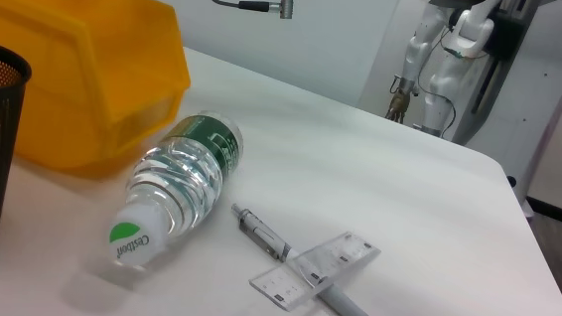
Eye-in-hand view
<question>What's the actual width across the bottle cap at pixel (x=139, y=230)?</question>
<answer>about 3.3 cm</answer>
